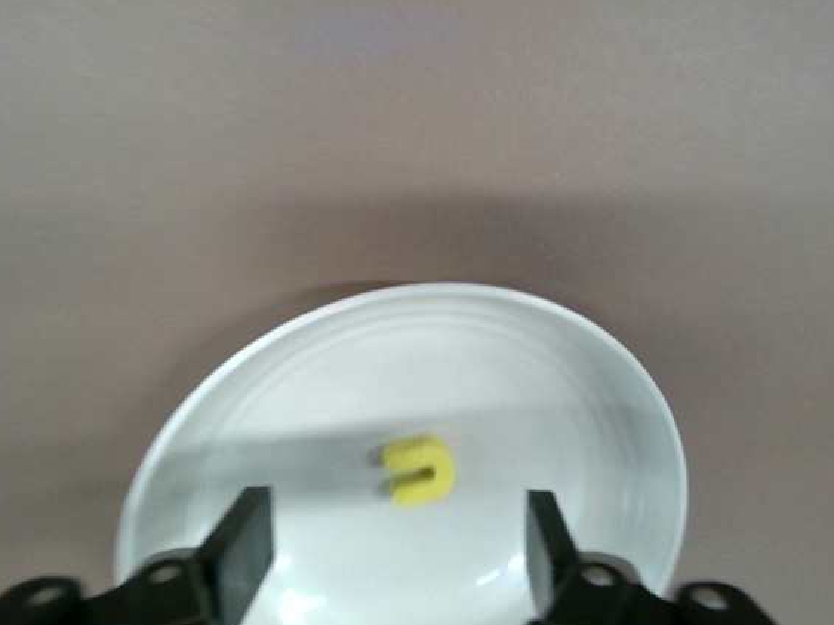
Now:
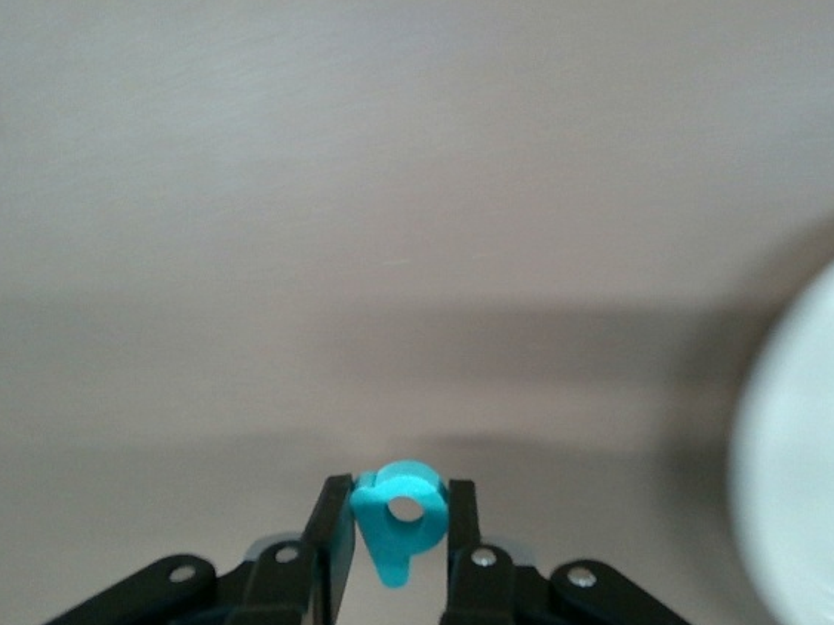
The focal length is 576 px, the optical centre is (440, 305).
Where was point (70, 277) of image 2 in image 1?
out of view
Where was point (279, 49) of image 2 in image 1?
out of view
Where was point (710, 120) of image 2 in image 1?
[67, 218]
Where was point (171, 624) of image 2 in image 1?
on the gripper
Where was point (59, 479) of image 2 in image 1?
out of view
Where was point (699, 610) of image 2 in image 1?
out of view
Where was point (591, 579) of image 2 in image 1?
on the gripper
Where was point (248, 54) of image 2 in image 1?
out of view
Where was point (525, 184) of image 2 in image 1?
out of view
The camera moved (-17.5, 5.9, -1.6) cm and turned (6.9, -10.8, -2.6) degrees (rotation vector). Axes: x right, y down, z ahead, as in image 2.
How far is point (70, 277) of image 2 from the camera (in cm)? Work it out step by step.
Match in image 1: out of view, so can't triangulate
Estimated depth ≈ 21.6 cm
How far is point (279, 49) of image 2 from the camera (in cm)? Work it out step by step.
Match in image 1: out of view, so can't triangulate
Estimated depth ≈ 20.4 cm
